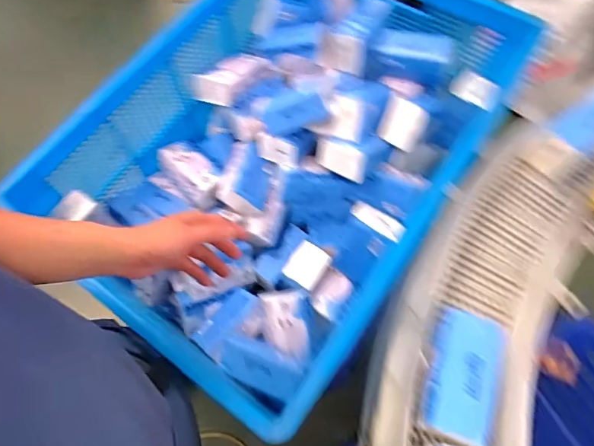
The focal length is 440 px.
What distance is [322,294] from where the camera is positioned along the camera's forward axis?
35.29 inches

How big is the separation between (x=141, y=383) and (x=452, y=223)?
1.609ft

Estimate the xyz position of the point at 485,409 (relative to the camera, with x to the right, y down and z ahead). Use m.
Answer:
(0.205, 0.202, 0.542)

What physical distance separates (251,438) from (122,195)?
820mm

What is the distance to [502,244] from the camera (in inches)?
27.87

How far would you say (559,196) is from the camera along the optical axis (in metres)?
0.748

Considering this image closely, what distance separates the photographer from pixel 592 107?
2.336 feet

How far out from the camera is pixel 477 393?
21.60 inches

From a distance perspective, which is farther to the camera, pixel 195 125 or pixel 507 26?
pixel 195 125

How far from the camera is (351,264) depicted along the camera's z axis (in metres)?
0.895

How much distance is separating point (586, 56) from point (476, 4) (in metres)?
1.092

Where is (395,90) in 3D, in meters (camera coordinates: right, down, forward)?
(0.201, -0.279, 0.925)

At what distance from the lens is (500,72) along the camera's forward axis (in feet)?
2.777

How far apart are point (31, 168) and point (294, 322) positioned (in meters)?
0.534

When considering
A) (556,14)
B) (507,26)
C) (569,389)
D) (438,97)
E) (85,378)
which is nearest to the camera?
(85,378)

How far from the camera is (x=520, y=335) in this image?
645mm

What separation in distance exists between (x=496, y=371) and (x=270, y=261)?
489 mm

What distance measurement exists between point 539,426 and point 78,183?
1.256 metres

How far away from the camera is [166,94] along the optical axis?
82.9 cm

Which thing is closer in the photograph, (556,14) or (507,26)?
(507,26)

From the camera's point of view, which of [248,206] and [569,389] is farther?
[569,389]

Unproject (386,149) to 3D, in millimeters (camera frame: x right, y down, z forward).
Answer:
(170, -147, 874)

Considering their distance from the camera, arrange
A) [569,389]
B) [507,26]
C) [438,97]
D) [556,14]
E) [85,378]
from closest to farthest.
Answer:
1. [85,378]
2. [507,26]
3. [438,97]
4. [569,389]
5. [556,14]
